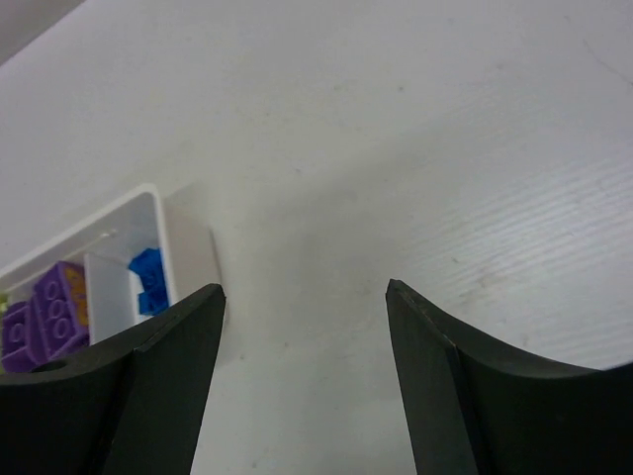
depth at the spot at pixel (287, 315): 25 cm
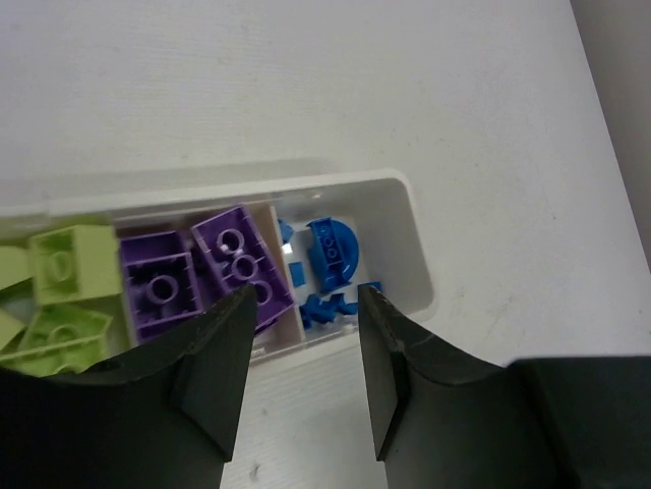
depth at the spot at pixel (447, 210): 36 cm
